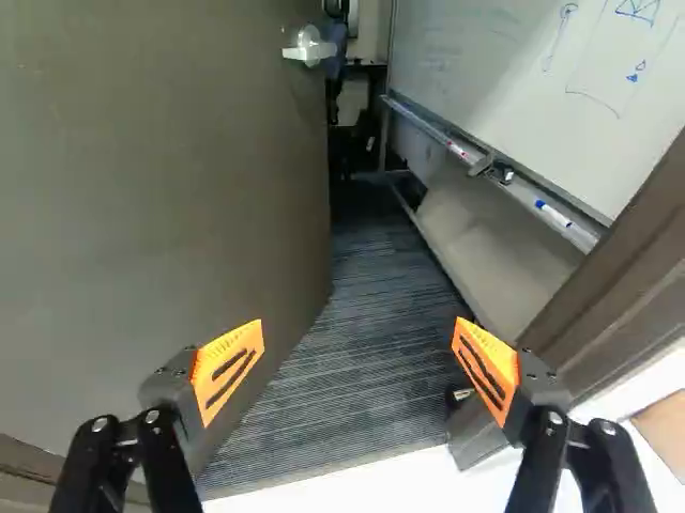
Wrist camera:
Operator: Does the camera see point [181, 230] from a shorter distance than point [119, 292]?
A: Yes
B: No
Robot: B
Operator: Depth reading at point [268, 155]?
A: 34.4 in
B: 15.2 in
C: 22.9 in
D: 10.1 in
Robot: C
Operator: how far point [443, 397] from point [119, 292]
A: 274.9 in
B: 145.2 in
C: 76.7 in
D: 40.5 in
Robot: D
Operator: hey which is further back, point [346, 389] or point [102, 97]
A: point [346, 389]
B: point [102, 97]
Robot: A
Operator: How far is it from point [181, 230] over to point [346, 389]?
A: 32.0 in
B: 18.5 in
C: 55.5 in
D: 10.7 in
Robot: A
Operator: If I'm looking through this camera, how far away is point [443, 397]?
A: 38.4 in
B: 122.0 in
C: 68.5 in
Robot: A
